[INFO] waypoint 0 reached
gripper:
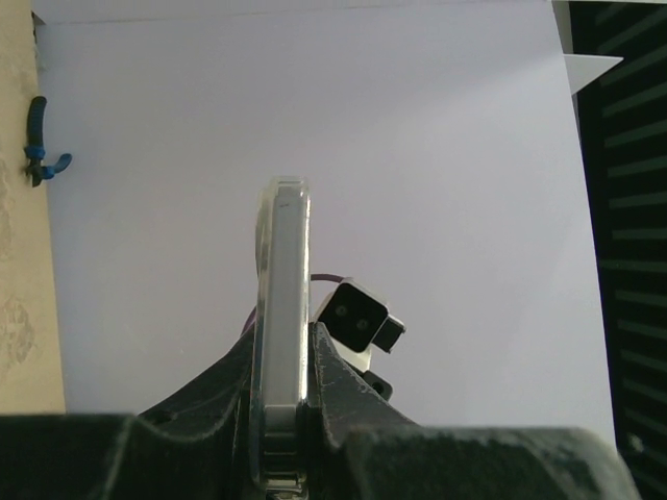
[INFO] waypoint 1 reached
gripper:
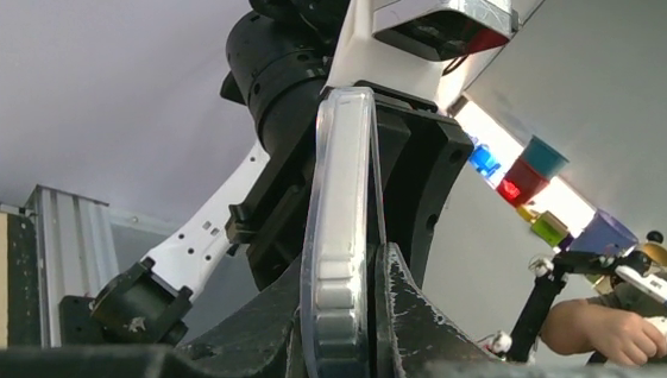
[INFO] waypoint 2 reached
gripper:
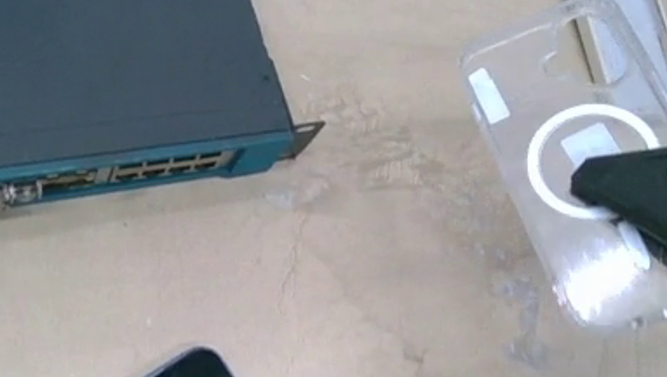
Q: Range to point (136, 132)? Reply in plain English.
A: The camera is separated from point (136, 132) by 353 mm.
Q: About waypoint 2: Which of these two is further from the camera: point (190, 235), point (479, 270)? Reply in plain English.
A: Checking point (190, 235) against point (479, 270), the farther from the camera turns out to be point (479, 270).
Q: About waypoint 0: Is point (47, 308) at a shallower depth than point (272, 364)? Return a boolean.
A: False
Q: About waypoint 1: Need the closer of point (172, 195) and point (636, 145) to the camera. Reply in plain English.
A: Between point (172, 195) and point (636, 145), the one that comes first in depth is point (172, 195).
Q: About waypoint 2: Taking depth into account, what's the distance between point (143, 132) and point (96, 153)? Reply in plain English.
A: The distance separating point (143, 132) and point (96, 153) is roughly 26 mm.
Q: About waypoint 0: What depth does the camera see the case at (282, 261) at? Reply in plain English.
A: The z-distance from the camera to the case at (282, 261) is 101 mm.
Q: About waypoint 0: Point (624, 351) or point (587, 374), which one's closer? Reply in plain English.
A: Of point (587, 374) and point (624, 351), the lower depth value goes to point (587, 374).
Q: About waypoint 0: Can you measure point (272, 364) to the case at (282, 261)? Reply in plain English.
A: The Euclidean distance from point (272, 364) to the case at (282, 261) measures 24 mm.
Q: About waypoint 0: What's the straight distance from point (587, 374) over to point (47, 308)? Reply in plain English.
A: The distance separating point (587, 374) and point (47, 308) is roughly 921 mm.
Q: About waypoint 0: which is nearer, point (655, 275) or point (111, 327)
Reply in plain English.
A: In the depth comparison of point (655, 275) and point (111, 327), the closer one is point (111, 327).
